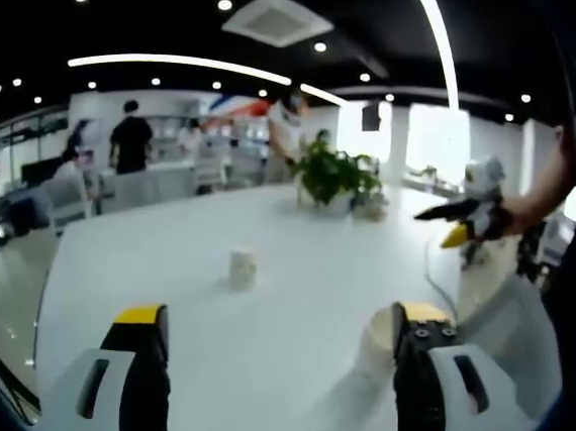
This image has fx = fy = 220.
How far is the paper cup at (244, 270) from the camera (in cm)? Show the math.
Real span: about 5.3 cm
Opposite edges: (229, 270), (256, 270)
Span in the image = 256 - 229 = 27 px
Distance = focal length * real span / span in the image = 220 * 5.3 / 27 = 43.2 cm
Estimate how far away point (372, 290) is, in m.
0.421
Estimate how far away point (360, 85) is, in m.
4.077
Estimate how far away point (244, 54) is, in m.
3.290
